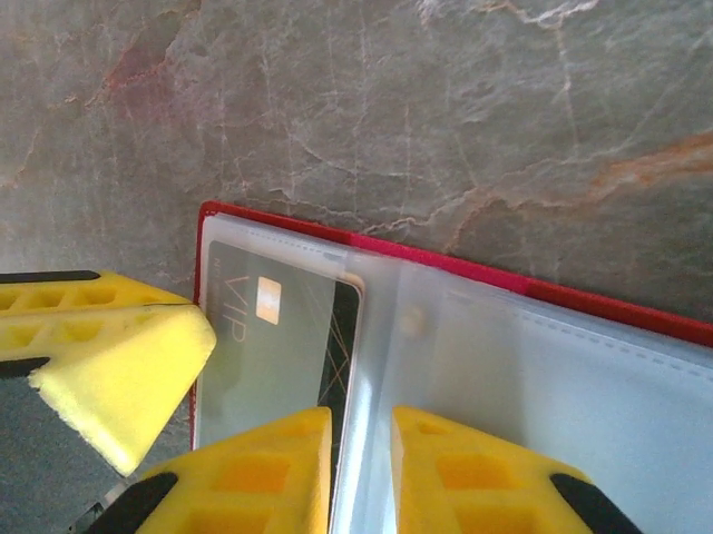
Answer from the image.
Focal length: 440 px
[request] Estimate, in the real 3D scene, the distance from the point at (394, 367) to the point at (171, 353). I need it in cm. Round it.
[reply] 6 centimetres
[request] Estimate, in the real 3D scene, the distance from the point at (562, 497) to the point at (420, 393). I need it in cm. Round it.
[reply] 4 centimetres
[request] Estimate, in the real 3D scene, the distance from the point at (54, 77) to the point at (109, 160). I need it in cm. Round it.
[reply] 7 centimetres
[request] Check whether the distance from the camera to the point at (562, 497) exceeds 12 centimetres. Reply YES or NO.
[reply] NO
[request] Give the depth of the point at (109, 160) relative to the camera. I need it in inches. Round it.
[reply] It's 7 inches away.
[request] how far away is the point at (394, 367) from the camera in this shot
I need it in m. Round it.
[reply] 0.09 metres or so.
